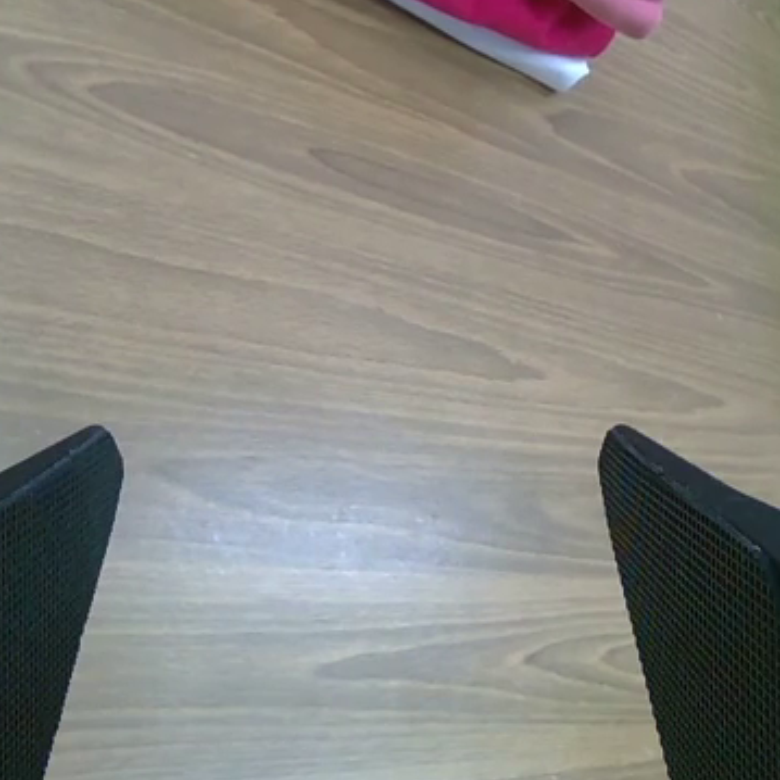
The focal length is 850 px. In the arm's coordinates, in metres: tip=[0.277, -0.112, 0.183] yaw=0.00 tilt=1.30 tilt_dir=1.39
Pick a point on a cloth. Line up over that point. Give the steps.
Cloth: at (624, 1)
Spot straight below the gripper: (107, 558)
Offset right in the picture ≈ 0.178 m
Offset up in the picture ≈ 0.247 m
Picture right, in the arm's axes = (cos(yaw), sin(yaw)) = (cos(0.00), sin(0.00)) = (1.000, 0.000)
Picture up, in the arm's axes = (-sin(yaw), cos(yaw)) = (0.000, 1.000)
Move = offset right · picture right + offset up · picture up = 0.178 · (1.000, 0.000) + 0.247 · (0.000, 1.000) = (0.178, 0.247) m
Goal = tip + move = (0.277, -0.112) + (0.178, 0.247) = (0.455, 0.135) m
Distance to move = √(0.178² + 0.247²) = 0.304 m
Lined up already (within 0.02 m)? 0.304 ≥ 0.02, so no
